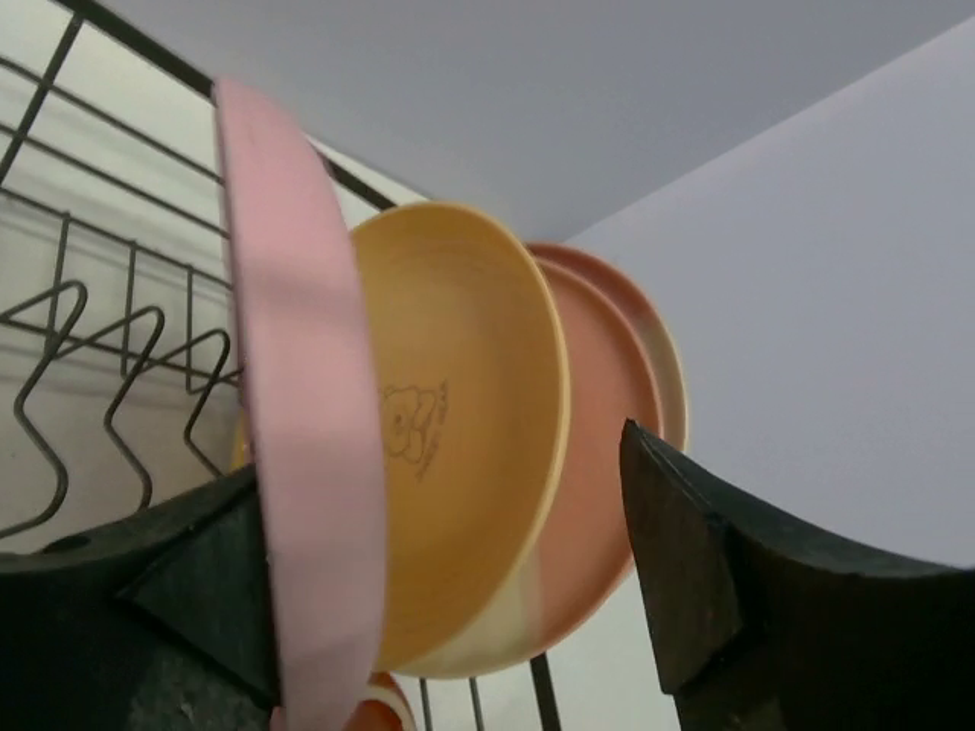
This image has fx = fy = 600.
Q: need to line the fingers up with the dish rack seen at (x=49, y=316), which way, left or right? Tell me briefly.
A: Hmm, left.
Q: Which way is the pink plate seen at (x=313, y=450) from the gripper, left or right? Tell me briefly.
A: My answer: left.
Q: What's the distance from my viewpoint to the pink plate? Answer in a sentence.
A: It's about 10.1 cm away.
